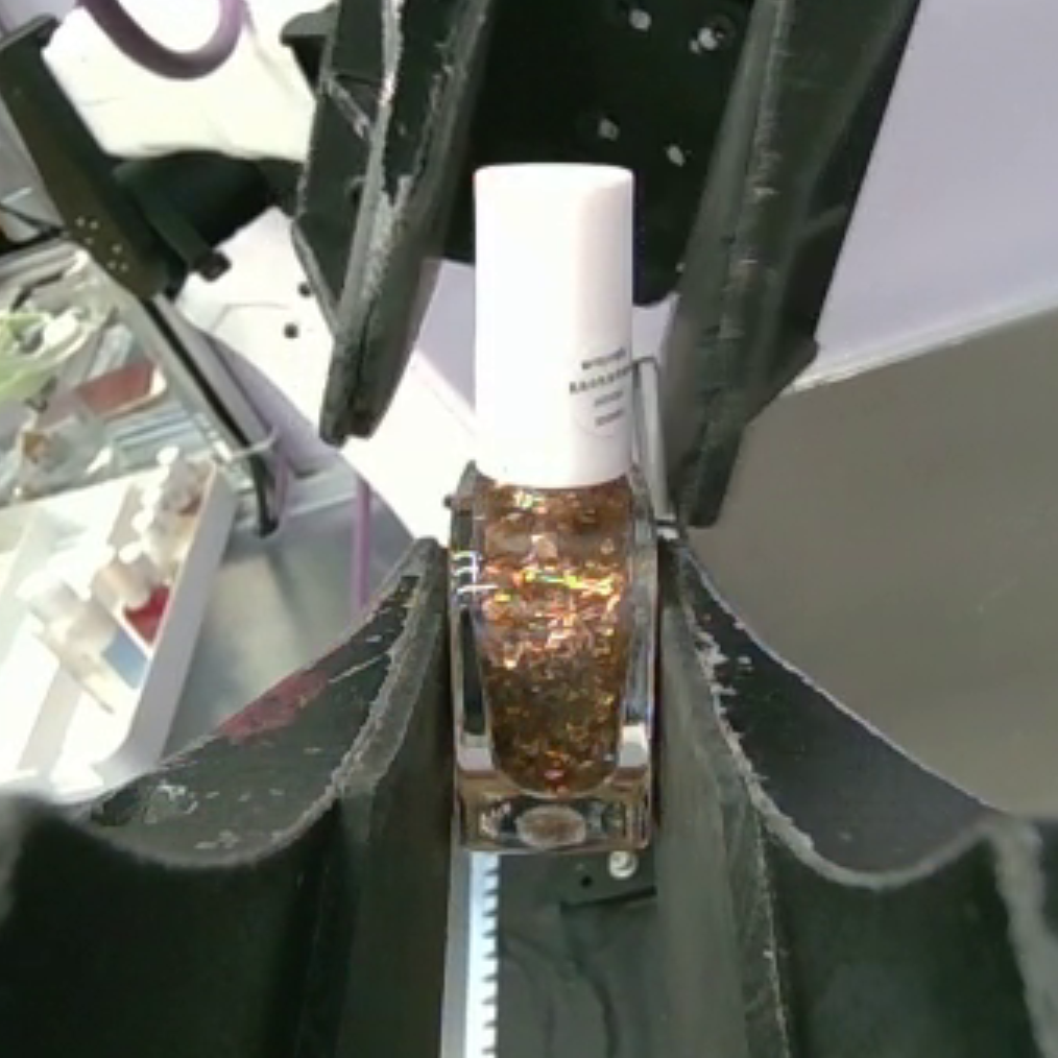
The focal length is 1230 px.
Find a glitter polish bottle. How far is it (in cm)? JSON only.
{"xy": [549, 536], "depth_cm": 11.7}
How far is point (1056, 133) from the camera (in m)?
0.79
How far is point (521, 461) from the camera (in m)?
0.12
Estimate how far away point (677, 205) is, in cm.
19.2
